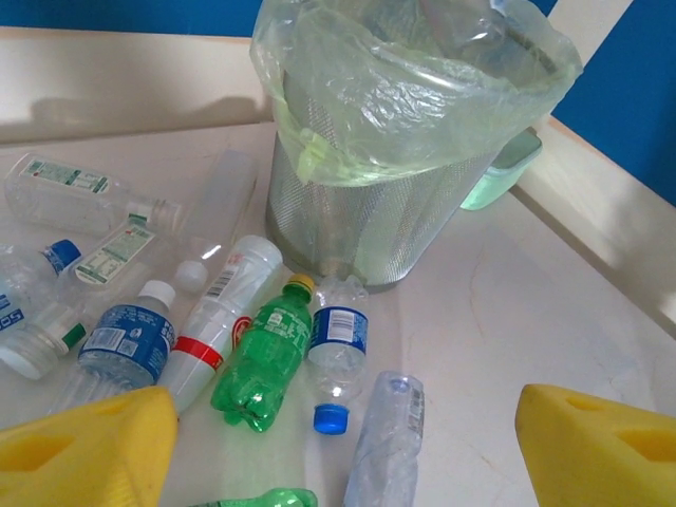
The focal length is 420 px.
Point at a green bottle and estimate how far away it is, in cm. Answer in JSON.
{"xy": [249, 391], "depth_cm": 33.9}
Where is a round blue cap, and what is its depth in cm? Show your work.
Position in the image: (332, 416)
Edge pixels: (314, 419), (348, 419)
Size in pixels = 348 − 314 = 34 px
Physical size ≈ 3.0 cm
Distance = focal length × physical size / size in pixels = 420 × 3.0 / 34 = 37.1 cm
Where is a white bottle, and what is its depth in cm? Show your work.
Position in the image: (219, 319)
Edge pixels: (194, 307), (240, 336)
Size in pixels = √((240 − 194)² + (336 − 307)²) = 54 px
Physical size ≈ 4.9 cm
Distance = focal length × physical size / size in pixels = 420 × 4.9 / 54 = 38.1 cm
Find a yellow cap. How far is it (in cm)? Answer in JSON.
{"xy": [299, 279], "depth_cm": 44.4}
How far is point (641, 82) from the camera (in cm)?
64.5
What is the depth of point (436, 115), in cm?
29.5
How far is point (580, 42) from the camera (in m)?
0.696
